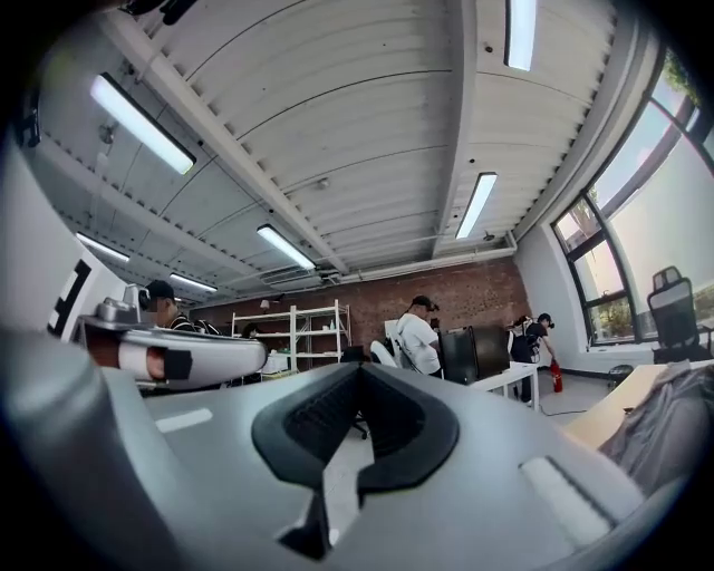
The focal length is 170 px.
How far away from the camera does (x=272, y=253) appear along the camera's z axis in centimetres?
270.3

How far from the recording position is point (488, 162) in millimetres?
1335

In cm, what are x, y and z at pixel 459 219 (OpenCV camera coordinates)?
(145.5, -94.0, 227.9)

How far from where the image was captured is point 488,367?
3.595 feet

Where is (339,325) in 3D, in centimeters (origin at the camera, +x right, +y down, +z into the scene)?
(-41.2, 76.6, 281.1)

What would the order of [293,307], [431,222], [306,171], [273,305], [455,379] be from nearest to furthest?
[455,379] → [306,171] → [431,222] → [293,307] → [273,305]

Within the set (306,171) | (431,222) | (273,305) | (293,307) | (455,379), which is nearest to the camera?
(455,379)

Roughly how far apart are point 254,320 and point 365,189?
3.597 meters

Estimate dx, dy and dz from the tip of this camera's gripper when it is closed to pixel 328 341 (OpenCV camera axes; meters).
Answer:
(-0.698, 1.176, 3.103)

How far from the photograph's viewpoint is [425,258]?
10.983 ft

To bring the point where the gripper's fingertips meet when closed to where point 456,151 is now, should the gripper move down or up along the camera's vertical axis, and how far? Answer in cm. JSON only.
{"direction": "up", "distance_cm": 115.7}

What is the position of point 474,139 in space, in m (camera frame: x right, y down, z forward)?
(1.045, -1.327, 1.124)

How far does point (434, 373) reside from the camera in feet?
4.007

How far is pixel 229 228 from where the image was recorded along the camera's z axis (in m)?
1.918

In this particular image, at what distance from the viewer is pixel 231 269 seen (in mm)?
3004

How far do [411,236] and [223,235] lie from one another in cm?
295.3

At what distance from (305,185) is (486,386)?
246.8cm

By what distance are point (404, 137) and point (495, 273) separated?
302.6cm

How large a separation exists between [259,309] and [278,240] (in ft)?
8.984

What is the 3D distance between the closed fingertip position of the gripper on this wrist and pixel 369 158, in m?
1.741

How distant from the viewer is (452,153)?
119.0 cm

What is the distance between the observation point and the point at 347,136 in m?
1.142

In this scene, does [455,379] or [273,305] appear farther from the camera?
[273,305]

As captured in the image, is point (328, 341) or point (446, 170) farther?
point (328, 341)

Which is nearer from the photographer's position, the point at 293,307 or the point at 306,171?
the point at 306,171

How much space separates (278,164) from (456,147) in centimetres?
159.4

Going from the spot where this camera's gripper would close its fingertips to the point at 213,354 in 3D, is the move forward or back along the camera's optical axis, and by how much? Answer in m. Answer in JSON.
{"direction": "back", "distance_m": 0.028}
